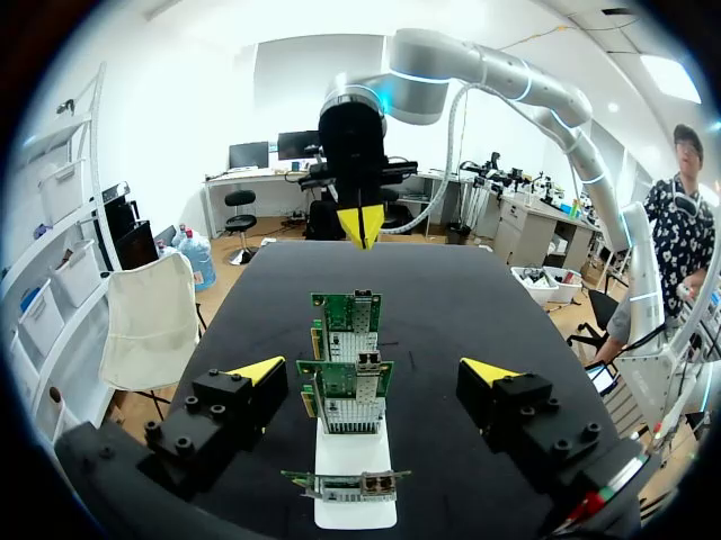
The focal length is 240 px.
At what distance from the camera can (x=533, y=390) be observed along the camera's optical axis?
6.2cm

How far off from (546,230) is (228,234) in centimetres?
344.3

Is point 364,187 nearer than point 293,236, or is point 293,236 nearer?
point 364,187

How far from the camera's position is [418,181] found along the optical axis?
2583 millimetres

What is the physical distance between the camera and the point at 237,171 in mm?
2448

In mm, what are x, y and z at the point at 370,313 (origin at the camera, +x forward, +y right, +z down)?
(218, -1, 35)

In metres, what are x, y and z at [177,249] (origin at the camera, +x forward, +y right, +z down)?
(1.441, -1.573, -0.211)

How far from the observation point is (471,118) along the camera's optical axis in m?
2.283

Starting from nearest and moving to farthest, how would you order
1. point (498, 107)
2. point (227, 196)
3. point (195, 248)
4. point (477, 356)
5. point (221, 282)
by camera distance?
point (477, 356) → point (195, 248) → point (221, 282) → point (227, 196) → point (498, 107)

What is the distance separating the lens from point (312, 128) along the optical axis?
2.436 m

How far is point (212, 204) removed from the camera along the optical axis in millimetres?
2285

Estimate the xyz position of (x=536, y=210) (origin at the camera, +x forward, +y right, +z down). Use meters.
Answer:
(1.543, 1.352, -0.526)

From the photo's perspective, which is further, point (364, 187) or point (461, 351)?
point (461, 351)

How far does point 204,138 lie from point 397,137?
7.521ft

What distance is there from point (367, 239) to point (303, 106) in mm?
3005

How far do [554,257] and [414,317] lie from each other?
2.304m

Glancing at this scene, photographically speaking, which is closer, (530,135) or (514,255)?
(514,255)

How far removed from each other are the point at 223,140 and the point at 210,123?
0.387 m

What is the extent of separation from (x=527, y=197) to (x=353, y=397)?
81.25 inches

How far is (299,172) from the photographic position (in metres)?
2.163

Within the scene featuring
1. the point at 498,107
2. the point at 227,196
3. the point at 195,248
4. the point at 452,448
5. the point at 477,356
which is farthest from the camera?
the point at 498,107

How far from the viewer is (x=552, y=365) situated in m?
0.307

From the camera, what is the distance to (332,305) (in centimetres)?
22.0
